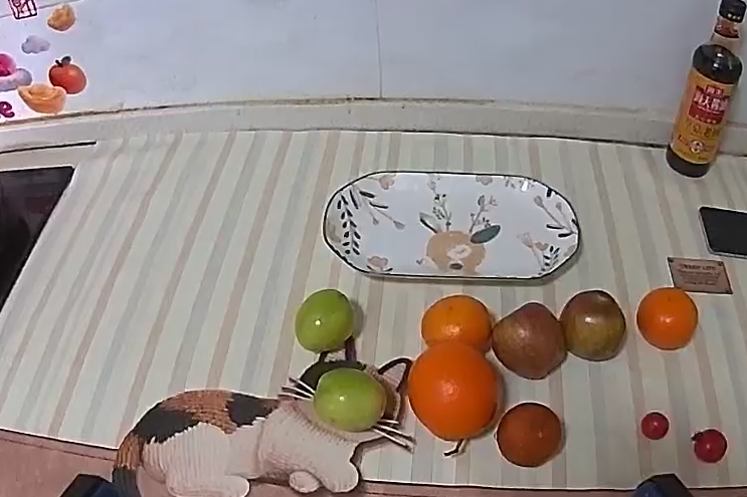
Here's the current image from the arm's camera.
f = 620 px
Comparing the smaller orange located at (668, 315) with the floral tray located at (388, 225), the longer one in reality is the floral tray.
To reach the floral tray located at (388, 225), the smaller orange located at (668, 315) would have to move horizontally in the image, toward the left.
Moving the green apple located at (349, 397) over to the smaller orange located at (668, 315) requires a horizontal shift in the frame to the right.
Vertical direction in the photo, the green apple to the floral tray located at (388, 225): up.
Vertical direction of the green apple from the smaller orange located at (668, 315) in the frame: down
